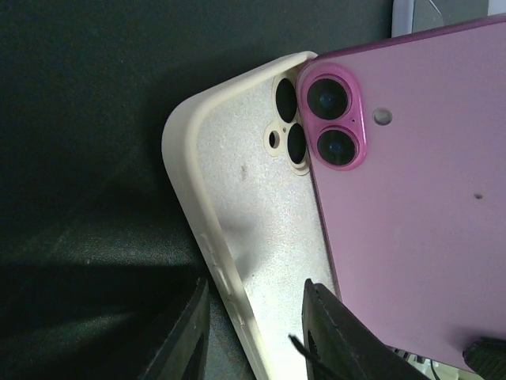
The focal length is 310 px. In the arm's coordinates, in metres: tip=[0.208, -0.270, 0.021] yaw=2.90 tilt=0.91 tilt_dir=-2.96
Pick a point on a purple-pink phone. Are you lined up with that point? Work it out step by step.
Purple-pink phone: at (403, 114)
Spot straight below the gripper: (250, 298)
Error right in the picture ≈ 0.033 m
Error up in the picture ≈ 0.057 m
Picture right, in the arm's axes = (cos(yaw), sin(yaw)) = (cos(2.90), sin(2.90)) = (-0.971, 0.239)
Picture up, in the arm's axes = (-sin(yaw), cos(yaw)) = (-0.239, -0.971)
Move = error right × picture right + error up × picture up = 0.033 × (-0.971, 0.239) + 0.057 × (-0.239, -0.971) = (-0.046, -0.047) m
New position = tip + move = (0.208, -0.270) + (-0.046, -0.047) = (0.162, -0.317) m
Length of the move = √((-0.046)² + (-0.047)²) = 0.066 m
Lined up (within 0.02 m)? 0.066 ≥ 0.02, so no
